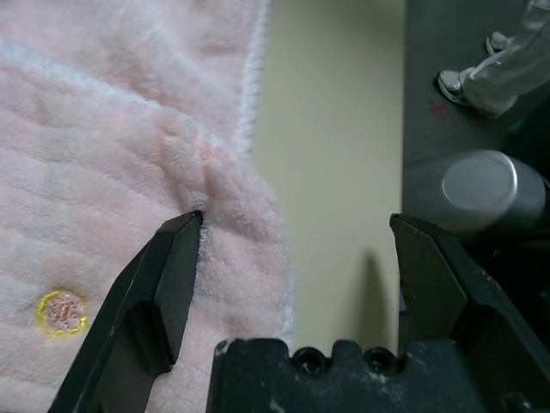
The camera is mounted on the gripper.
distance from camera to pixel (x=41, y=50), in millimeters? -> 138
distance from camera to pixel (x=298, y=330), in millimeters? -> 122
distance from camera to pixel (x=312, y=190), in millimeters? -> 143
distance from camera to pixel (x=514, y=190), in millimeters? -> 283
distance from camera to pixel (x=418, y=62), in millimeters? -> 1248
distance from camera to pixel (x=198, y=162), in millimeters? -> 138
